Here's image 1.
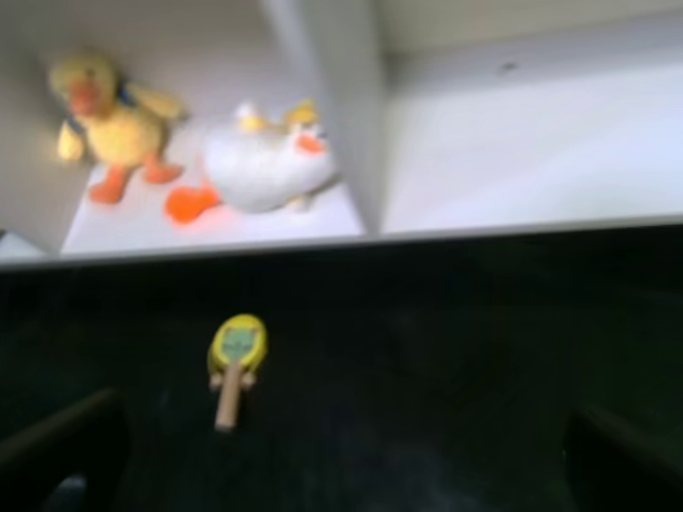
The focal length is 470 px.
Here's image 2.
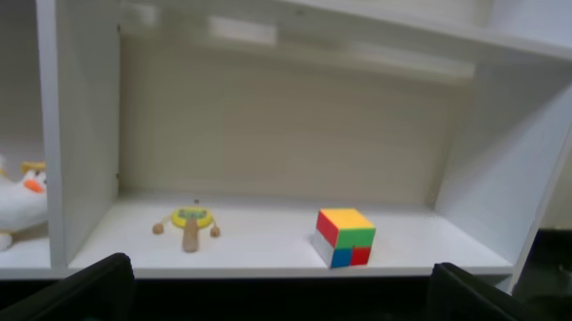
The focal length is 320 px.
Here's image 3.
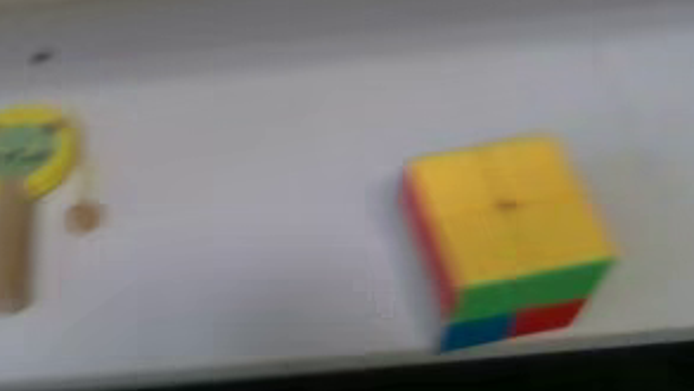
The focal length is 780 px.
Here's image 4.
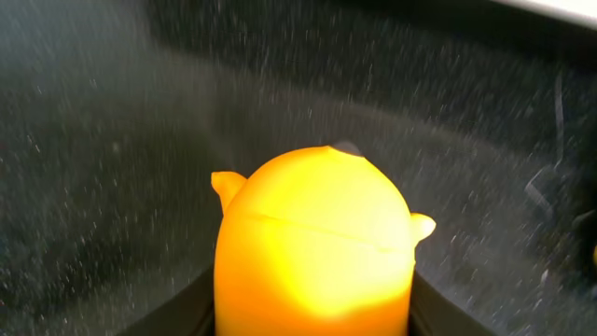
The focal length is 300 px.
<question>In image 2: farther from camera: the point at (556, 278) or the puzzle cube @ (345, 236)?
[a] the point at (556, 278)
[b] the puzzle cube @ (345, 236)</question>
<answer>a</answer>
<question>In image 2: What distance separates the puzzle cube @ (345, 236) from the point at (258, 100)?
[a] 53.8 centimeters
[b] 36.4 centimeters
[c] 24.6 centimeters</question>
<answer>c</answer>
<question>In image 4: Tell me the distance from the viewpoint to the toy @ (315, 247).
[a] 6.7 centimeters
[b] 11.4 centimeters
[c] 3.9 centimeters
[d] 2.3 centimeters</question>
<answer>a</answer>
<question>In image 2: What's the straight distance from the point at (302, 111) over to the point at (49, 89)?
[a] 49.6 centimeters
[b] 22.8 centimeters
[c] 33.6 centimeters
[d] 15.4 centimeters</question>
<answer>c</answer>
